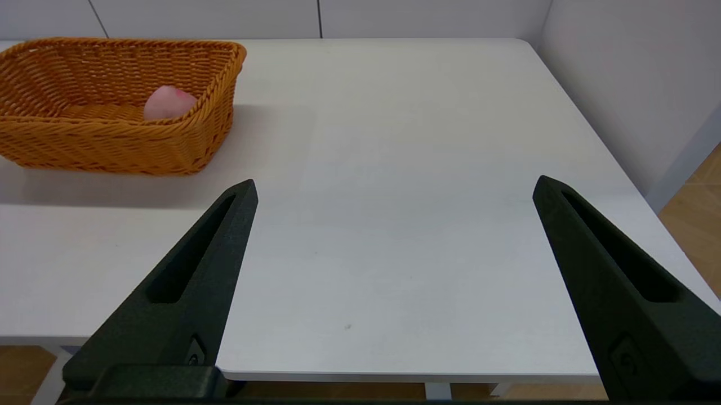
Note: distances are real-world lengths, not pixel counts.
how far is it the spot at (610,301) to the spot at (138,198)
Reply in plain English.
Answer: The spot at (610,301) and the spot at (138,198) are 15.5 inches apart.
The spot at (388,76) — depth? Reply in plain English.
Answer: The estimated depth of the spot at (388,76) from the camera is 20.9 inches.
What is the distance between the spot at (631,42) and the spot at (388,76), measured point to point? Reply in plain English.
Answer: The real-world distance between the spot at (631,42) and the spot at (388,76) is approximately 11.4 inches.
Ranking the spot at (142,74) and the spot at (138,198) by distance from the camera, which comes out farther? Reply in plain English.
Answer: Depth comparison of the spot at (142,74) and the spot at (138,198): the farther is the spot at (142,74).
